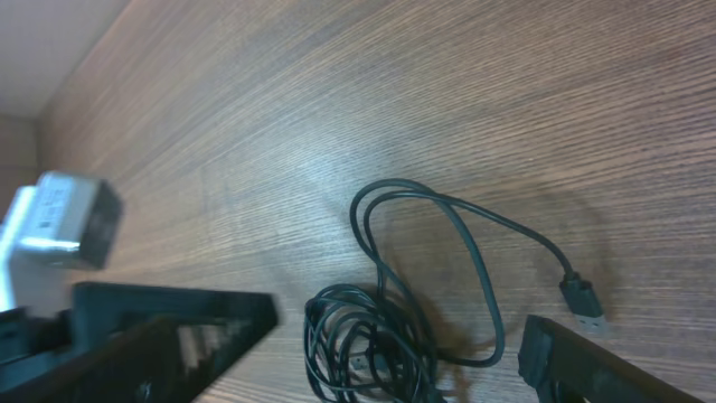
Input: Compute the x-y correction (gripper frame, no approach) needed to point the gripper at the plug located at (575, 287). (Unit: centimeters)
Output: right 10.5 centimeters, down 3.8 centimeters
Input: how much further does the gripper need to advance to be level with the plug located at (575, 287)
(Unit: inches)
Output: 2.7 inches
